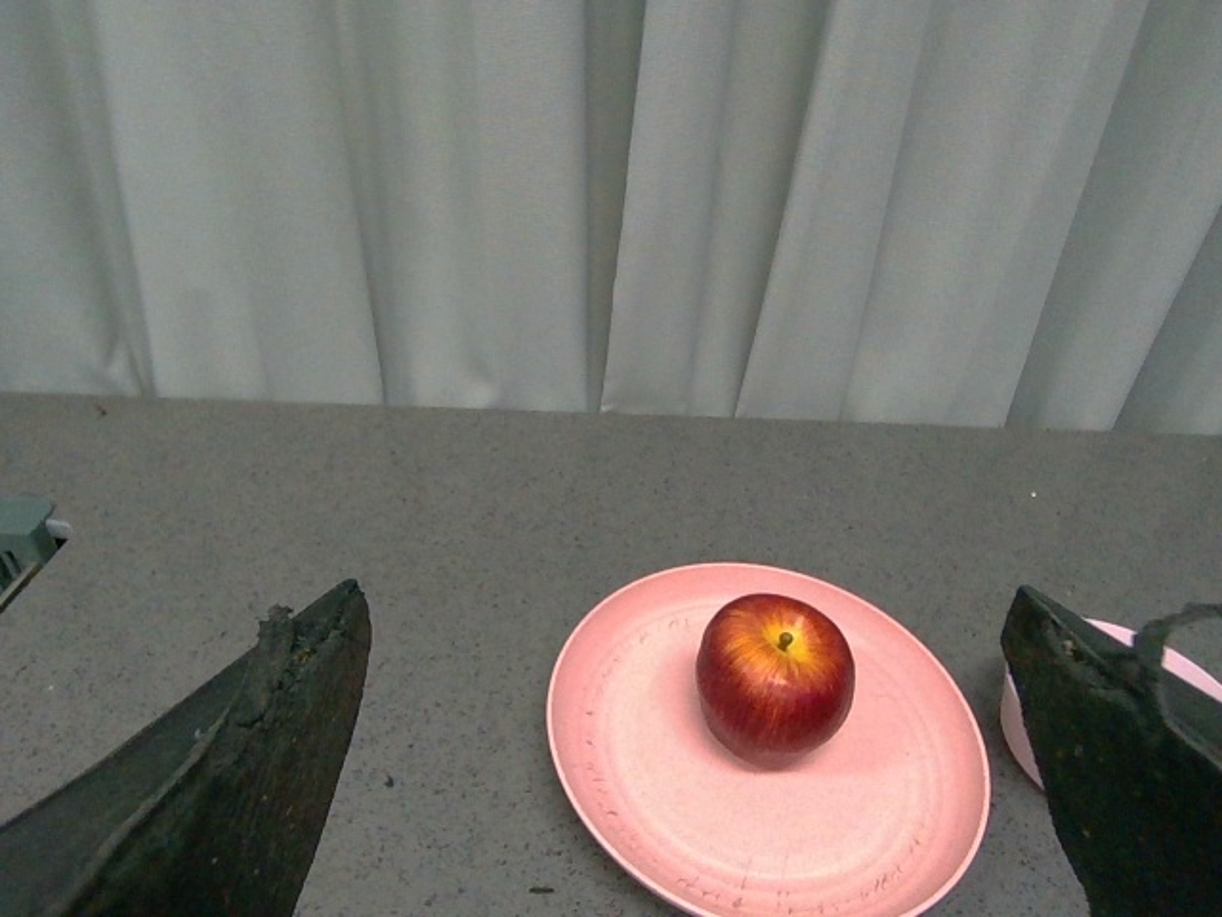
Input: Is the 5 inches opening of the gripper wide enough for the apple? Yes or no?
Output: yes
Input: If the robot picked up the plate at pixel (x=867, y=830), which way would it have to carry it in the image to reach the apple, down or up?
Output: up
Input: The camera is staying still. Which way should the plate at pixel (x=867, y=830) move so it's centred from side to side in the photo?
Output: left
